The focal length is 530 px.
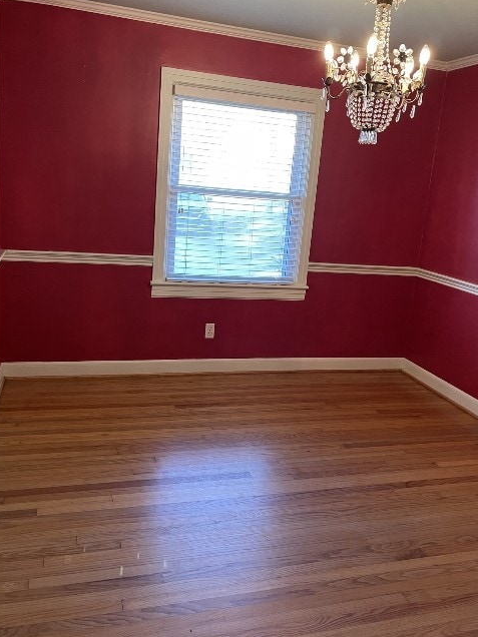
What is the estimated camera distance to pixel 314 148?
3.91m

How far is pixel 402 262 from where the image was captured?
4.41 m

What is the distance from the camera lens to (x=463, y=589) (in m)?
2.09

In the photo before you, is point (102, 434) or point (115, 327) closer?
point (102, 434)

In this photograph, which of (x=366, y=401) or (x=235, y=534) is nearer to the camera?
(x=235, y=534)

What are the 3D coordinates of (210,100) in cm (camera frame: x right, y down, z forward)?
(-19, -151, 365)

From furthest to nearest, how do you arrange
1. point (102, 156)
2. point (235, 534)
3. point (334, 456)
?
point (102, 156), point (334, 456), point (235, 534)

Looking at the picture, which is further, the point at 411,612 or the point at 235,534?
the point at 235,534

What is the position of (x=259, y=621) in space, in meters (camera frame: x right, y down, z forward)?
(0.07, 1.06, 1.87)

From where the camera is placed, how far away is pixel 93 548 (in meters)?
2.15

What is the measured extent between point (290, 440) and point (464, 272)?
1.90 m

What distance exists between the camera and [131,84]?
352 cm

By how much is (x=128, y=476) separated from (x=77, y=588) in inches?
29.7

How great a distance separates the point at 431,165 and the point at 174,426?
114 inches

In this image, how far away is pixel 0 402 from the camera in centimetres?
337

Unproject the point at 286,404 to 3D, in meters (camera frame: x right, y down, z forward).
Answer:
(0.33, 0.60, 3.73)

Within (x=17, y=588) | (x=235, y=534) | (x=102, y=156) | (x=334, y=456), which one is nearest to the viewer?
(x=17, y=588)

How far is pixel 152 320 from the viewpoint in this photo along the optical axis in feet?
13.0

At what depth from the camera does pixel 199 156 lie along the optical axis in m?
3.74

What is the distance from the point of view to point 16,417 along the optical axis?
10.5 ft

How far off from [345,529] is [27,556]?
4.39 ft

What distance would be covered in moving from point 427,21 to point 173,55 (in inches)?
63.5

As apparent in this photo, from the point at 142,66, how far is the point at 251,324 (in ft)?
6.54
